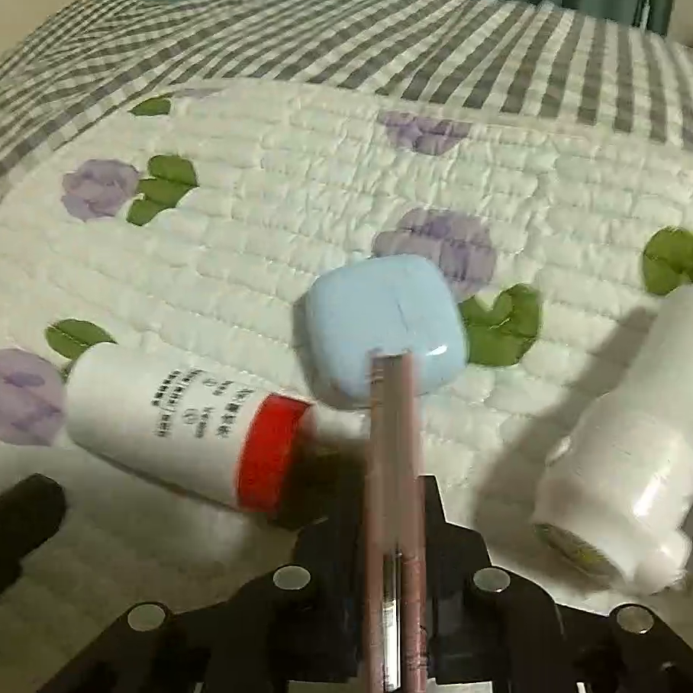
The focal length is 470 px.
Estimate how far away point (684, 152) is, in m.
0.17
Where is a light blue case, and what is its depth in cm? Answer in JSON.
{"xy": [386, 323], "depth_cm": 14.2}
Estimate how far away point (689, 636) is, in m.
0.10
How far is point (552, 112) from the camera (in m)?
0.19
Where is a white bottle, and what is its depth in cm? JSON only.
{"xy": [642, 426], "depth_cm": 10.8}
